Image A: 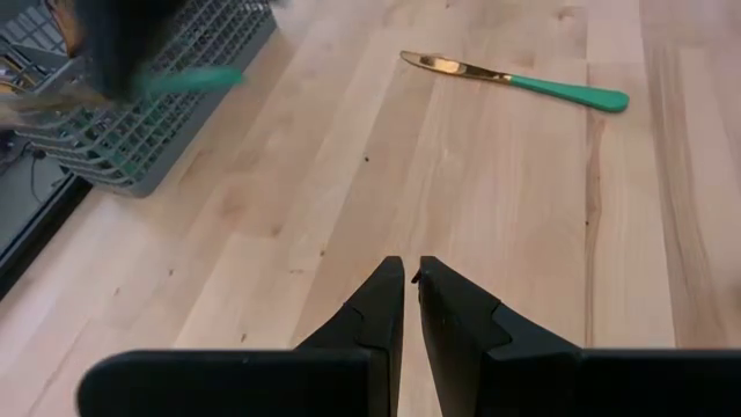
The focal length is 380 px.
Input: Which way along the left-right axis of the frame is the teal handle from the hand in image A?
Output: right
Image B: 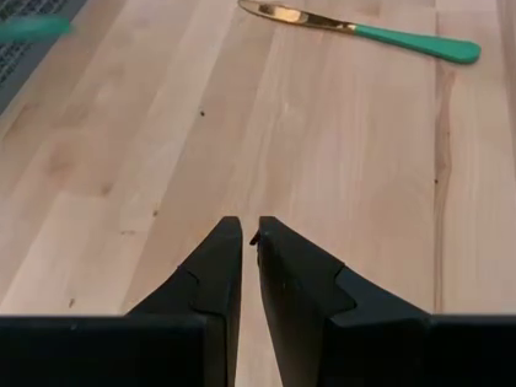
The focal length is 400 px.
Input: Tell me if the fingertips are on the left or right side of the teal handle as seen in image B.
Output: left
